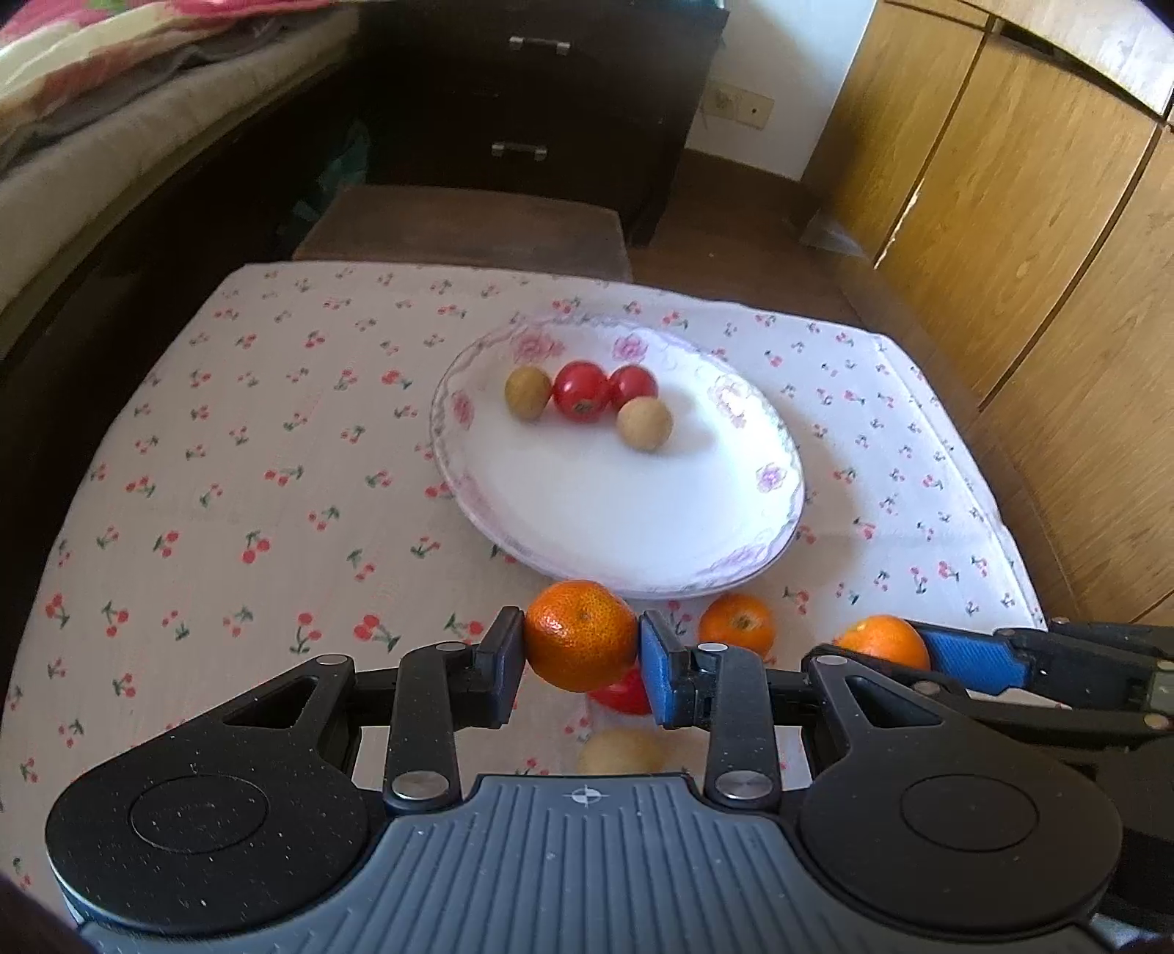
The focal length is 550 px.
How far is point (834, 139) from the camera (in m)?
1.039
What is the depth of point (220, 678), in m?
0.175
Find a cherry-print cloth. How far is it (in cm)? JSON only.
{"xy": [263, 514], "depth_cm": 22.4}
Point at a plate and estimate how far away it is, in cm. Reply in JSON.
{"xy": [690, 518], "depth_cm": 27.1}
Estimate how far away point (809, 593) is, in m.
0.265
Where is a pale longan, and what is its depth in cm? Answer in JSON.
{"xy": [527, 385], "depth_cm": 27.5}
